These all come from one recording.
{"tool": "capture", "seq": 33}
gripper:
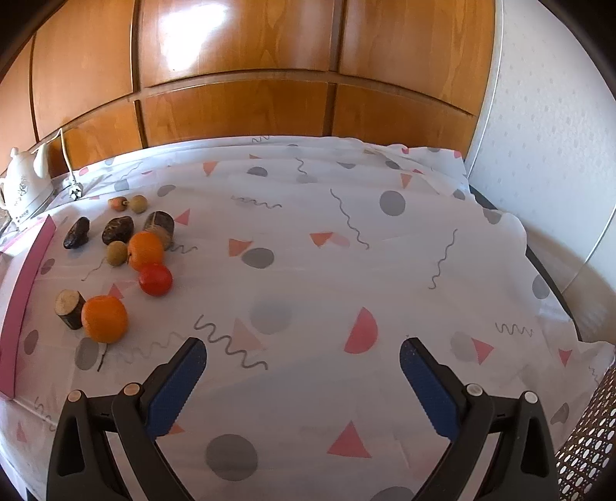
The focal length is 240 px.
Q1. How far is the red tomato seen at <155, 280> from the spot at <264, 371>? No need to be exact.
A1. 0.12 metres

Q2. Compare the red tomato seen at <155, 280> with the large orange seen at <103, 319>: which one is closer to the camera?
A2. the large orange

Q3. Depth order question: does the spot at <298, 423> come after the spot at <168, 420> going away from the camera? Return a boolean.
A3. true

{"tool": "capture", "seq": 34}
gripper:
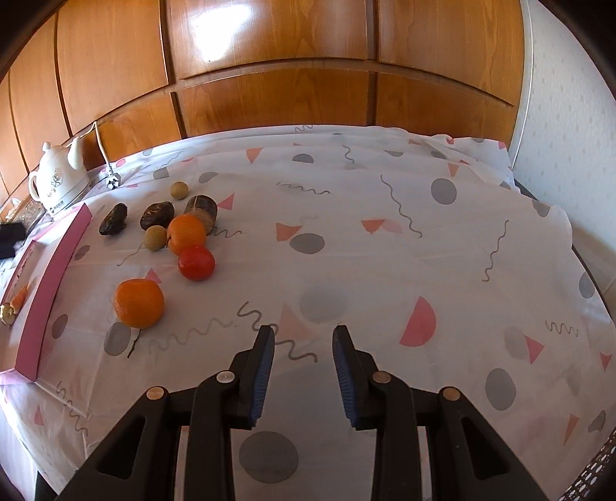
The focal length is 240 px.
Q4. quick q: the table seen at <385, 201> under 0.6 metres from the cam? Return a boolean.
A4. true

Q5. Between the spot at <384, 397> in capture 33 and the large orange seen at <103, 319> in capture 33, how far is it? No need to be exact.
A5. 0.21 metres

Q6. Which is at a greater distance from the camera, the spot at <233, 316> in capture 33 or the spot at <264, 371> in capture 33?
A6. the spot at <233, 316> in capture 33

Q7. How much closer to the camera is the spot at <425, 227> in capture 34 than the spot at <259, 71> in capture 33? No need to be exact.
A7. 0.10 metres

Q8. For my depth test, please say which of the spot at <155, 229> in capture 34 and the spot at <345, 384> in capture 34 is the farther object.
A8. the spot at <155, 229> in capture 34

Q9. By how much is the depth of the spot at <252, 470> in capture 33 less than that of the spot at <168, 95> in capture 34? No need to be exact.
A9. 0.23 metres

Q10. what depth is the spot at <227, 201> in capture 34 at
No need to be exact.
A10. 0.26 metres

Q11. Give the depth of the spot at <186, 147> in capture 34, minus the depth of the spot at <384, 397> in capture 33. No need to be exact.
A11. 0.26 metres

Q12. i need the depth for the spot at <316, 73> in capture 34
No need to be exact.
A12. 0.32 metres

